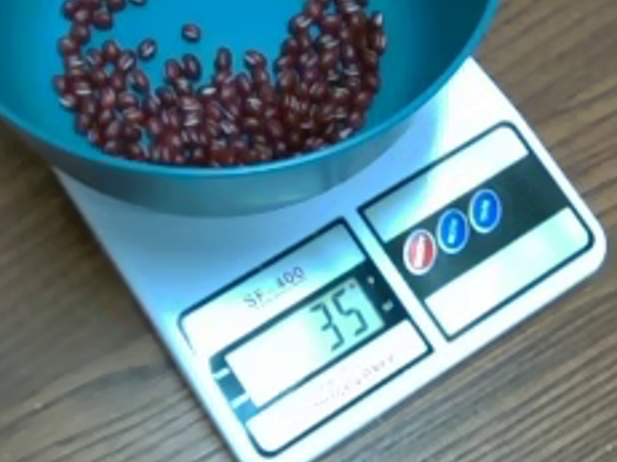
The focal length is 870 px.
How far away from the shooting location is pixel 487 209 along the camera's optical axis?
1.017 feet

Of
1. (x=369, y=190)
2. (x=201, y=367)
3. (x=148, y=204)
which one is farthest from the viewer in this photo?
(x=369, y=190)

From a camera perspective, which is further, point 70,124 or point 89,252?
point 89,252

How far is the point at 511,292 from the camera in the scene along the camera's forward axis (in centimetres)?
30.2

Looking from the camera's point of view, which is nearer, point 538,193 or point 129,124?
point 129,124

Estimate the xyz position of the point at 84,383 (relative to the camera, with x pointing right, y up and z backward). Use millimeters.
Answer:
(-78, -53, -295)

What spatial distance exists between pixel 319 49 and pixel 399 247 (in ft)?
0.241

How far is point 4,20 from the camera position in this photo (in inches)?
11.07

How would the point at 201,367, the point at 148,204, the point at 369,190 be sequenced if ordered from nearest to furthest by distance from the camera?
the point at 148,204 < the point at 201,367 < the point at 369,190

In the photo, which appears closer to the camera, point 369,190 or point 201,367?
point 201,367

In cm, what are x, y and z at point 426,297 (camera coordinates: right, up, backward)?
(4.0, -2.3, -29.7)

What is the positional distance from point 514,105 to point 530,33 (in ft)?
0.118

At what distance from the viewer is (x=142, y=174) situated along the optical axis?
0.710 ft

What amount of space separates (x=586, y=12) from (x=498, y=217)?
4.63 inches

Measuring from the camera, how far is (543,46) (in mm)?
364

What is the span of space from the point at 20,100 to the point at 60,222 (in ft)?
0.190

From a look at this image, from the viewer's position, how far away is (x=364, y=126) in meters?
0.295

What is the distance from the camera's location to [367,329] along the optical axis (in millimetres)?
291

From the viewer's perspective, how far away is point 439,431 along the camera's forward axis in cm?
29.5

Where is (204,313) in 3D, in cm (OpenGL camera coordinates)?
(-3.5, -2.8, -28.7)

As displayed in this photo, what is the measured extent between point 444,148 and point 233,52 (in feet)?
0.268

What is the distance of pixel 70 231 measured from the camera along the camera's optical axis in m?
0.318

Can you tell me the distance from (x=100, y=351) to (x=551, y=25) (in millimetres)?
225
